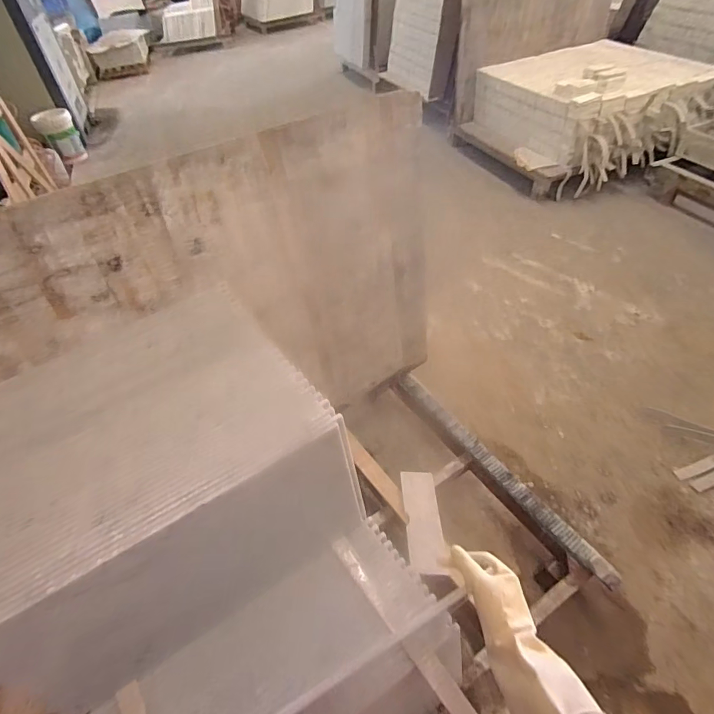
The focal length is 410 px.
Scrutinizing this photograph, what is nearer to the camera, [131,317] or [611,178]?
[131,317]

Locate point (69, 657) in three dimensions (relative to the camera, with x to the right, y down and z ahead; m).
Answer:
(-0.452, 0.471, 0.603)

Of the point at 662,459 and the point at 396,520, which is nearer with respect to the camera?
the point at 396,520

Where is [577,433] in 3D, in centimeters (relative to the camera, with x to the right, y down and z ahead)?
(77.6, 27.7, 152.7)

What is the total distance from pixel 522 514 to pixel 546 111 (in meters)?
2.168

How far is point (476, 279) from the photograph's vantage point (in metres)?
2.070

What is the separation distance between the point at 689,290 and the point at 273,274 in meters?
1.955

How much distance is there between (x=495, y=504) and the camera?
129.9cm

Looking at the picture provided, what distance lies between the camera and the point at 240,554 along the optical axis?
0.729 m

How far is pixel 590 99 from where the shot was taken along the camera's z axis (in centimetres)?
222.9

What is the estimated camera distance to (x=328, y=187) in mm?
1031

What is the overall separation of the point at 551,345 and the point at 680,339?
20.28 inches

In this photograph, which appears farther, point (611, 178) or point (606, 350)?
point (611, 178)

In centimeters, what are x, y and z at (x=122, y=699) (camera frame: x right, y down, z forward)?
(-40.6, 59.2, 66.9)

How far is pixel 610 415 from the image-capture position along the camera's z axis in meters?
1.586

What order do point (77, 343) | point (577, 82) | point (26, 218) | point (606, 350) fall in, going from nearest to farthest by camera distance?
point (26, 218) → point (77, 343) → point (606, 350) → point (577, 82)

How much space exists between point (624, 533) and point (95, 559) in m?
1.436

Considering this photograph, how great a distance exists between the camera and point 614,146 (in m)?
2.353

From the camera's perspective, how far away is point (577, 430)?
1533mm

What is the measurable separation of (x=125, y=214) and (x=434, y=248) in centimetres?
164.8

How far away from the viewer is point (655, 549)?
1.283m

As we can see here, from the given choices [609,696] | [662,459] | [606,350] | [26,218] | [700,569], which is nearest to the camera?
[26,218]

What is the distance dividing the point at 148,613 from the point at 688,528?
1.494m
